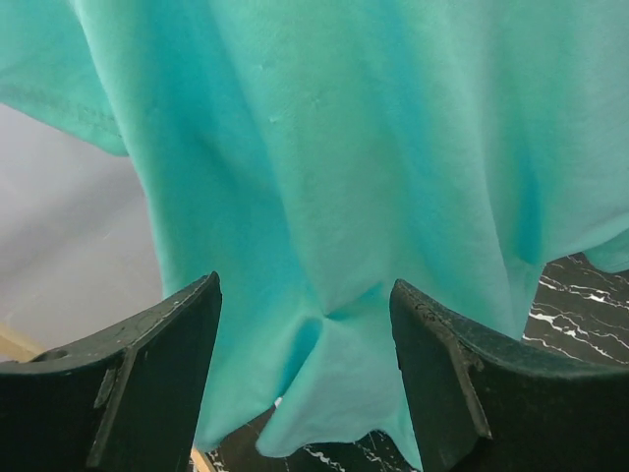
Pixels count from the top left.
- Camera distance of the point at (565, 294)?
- 52.6 cm
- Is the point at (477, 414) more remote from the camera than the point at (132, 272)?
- Nope
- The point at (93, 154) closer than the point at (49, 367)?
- Nope
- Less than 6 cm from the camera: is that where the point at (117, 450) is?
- Nope
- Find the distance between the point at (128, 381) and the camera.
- 7.6 cm
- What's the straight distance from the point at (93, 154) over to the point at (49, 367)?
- 49.5 cm
